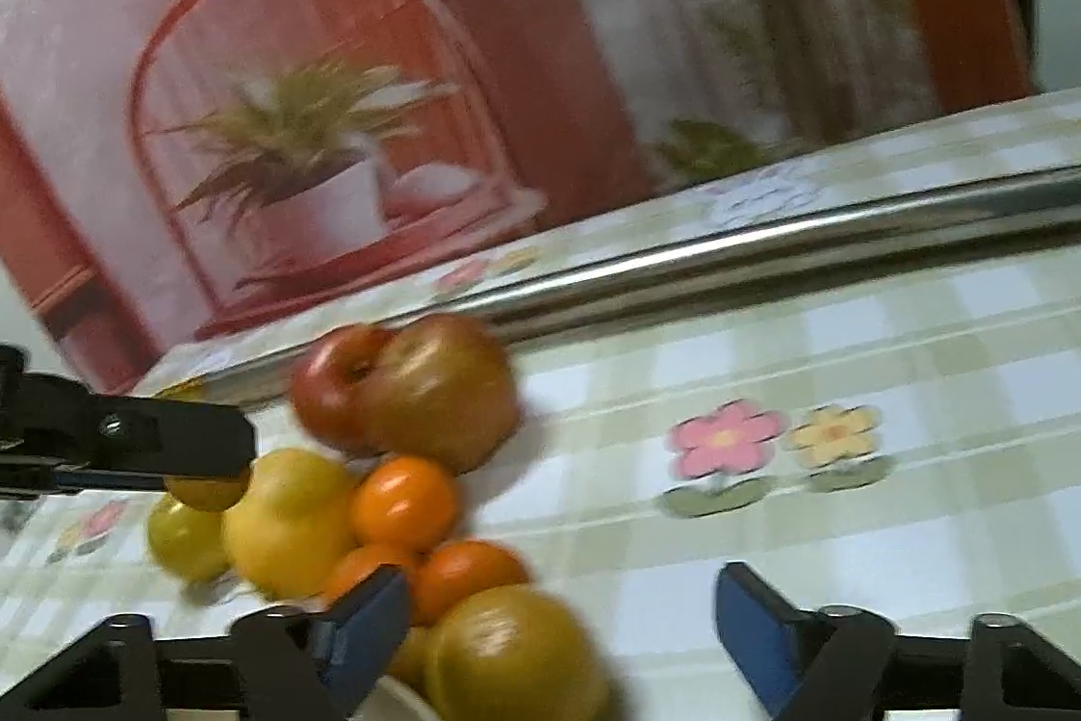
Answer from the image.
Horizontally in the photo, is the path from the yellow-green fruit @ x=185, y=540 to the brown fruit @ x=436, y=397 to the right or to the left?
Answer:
right
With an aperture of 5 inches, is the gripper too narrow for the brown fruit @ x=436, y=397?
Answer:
no
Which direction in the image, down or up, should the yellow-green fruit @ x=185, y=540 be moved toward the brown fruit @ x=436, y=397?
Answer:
up
